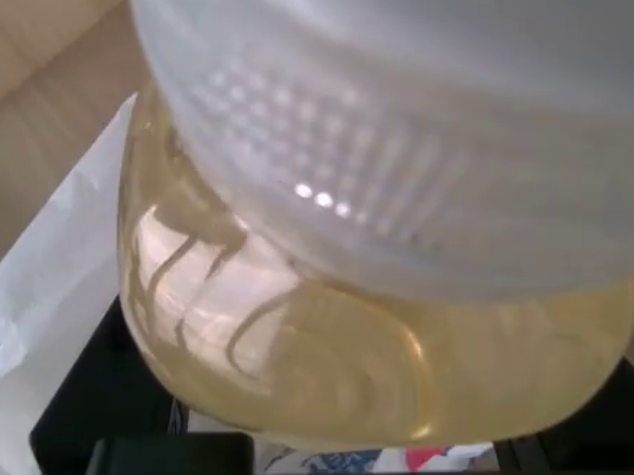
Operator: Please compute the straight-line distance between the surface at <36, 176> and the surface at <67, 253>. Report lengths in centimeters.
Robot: 27.4 cm
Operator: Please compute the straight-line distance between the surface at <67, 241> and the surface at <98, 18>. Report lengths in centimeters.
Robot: 45.6 cm
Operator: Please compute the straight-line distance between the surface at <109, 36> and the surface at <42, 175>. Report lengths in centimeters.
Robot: 23.6 cm
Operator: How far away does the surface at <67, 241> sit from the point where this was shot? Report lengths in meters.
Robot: 0.236 m
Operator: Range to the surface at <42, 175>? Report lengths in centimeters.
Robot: 45.2 cm
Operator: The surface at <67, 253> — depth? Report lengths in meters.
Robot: 0.235 m
